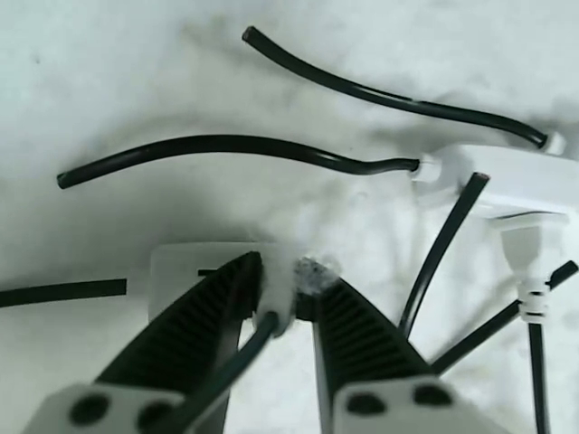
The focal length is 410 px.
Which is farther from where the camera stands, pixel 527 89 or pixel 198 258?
pixel 527 89

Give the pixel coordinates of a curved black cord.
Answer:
(225, 143)

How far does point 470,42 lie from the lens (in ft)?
0.586

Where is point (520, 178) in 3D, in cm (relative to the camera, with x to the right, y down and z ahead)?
(8.2, -1.1, 14.3)

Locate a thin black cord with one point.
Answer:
(64, 290)

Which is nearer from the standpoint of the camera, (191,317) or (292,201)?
(191,317)

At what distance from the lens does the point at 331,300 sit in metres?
0.113

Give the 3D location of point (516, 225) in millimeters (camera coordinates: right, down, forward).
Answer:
(86, 5, 153)

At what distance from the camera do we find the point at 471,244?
171 mm

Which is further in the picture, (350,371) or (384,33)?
(384,33)

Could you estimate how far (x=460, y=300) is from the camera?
17.0cm

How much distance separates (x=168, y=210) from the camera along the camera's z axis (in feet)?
0.487

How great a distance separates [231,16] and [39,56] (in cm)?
6.8

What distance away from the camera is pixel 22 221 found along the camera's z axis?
0.138 m

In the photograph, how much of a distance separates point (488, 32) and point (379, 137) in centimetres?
7.3

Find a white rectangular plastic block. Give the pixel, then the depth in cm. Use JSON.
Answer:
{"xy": [186, 266], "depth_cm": 13.9}

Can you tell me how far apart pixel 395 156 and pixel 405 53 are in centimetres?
4.4

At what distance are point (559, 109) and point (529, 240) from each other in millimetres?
78

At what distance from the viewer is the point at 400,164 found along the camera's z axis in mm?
151

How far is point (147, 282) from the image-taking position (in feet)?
0.480
